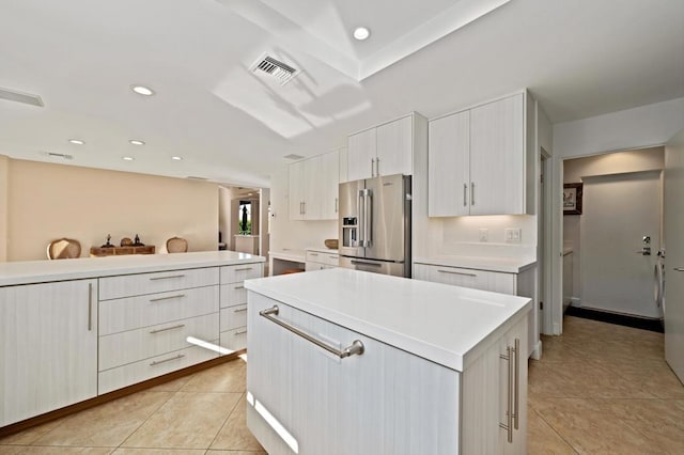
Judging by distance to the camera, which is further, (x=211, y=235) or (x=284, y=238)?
(x=211, y=235)

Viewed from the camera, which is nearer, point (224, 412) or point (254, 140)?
point (224, 412)

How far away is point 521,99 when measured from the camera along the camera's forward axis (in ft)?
7.81

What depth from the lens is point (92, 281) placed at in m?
1.78

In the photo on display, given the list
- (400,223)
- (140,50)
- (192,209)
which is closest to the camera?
(140,50)

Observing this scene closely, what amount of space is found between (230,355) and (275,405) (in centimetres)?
141

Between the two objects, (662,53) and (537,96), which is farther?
(537,96)

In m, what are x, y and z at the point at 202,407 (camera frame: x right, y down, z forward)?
(-0.91, 1.17, 1.83)

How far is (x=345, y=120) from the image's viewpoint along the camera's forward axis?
10.1ft

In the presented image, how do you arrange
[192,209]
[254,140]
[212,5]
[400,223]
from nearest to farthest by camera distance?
1. [212,5]
2. [400,223]
3. [254,140]
4. [192,209]

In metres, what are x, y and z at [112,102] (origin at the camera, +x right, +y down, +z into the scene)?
(-2.16, -1.18, 2.66)

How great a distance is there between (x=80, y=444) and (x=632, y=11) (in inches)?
149

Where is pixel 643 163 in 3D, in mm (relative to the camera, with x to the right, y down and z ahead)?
(3835, -808, 3580)

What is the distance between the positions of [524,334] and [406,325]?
1.79 ft

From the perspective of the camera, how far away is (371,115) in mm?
2947

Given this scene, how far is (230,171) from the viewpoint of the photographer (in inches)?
227

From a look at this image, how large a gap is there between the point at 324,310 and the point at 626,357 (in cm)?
322

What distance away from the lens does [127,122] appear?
3141 millimetres

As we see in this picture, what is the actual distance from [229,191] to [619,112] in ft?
31.8

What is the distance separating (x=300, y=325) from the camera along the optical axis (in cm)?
110

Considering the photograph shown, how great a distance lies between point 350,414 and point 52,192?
744cm

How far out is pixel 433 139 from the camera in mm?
2984

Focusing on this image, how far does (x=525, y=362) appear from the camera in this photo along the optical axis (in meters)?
1.06
